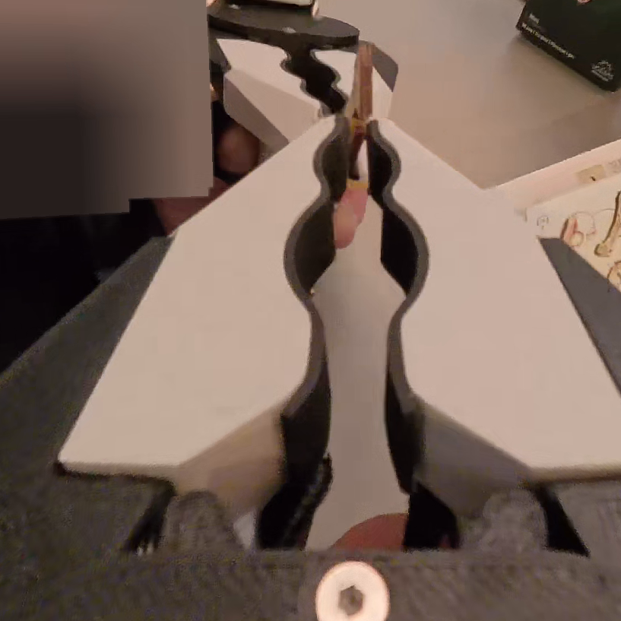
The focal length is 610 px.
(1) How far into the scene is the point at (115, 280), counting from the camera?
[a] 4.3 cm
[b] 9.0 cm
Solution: b
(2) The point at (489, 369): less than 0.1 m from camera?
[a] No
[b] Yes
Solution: b
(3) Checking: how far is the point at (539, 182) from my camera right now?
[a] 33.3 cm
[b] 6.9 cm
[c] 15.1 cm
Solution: a
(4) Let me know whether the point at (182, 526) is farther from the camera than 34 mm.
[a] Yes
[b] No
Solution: a
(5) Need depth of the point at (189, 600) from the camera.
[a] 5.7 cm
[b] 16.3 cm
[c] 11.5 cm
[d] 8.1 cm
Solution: a
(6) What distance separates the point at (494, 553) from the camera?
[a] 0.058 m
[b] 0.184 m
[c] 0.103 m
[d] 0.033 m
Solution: a
